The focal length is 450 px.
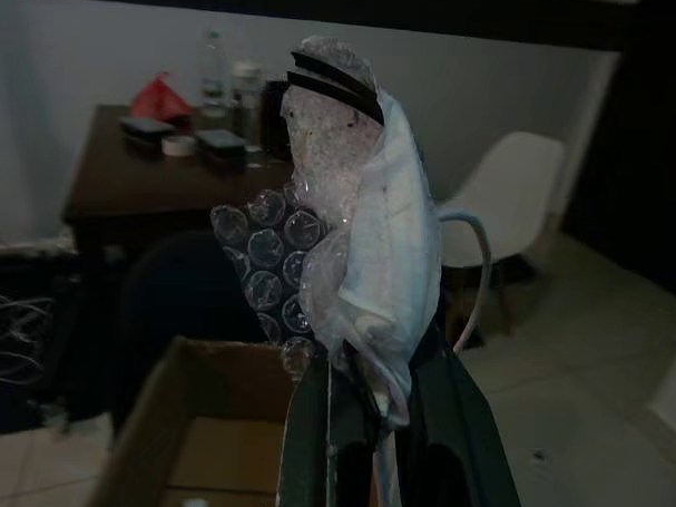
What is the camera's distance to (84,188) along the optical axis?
3.033 ft

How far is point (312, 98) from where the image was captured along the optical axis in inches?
4.78

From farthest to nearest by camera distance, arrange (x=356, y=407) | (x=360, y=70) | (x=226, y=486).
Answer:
(x=226, y=486)
(x=360, y=70)
(x=356, y=407)

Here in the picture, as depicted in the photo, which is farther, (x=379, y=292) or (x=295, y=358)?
(x=295, y=358)

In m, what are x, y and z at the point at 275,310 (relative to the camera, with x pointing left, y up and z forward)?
(0.017, -0.015, 0.123)

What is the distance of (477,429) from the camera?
0.227 feet

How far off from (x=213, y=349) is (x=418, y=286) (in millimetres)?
691

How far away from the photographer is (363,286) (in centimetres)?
7.5

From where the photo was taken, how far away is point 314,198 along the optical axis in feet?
0.392

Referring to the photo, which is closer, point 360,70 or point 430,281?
point 430,281

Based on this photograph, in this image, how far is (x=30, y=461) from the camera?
1.130 metres

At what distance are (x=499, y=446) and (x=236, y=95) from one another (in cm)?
125.0

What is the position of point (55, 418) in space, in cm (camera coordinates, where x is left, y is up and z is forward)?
(74.3, -43.3, 118.8)

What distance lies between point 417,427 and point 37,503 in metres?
1.311

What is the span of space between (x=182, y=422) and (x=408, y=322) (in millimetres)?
770

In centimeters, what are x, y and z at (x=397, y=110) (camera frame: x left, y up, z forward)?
(-1.3, 3.1, 9.8)

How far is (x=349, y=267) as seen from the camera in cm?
7.8

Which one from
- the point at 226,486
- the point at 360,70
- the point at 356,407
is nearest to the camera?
the point at 356,407

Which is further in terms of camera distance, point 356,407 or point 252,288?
point 252,288

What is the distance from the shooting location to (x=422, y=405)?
70 millimetres

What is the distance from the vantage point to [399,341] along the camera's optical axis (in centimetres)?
7.2

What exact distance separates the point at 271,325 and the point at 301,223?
29 mm
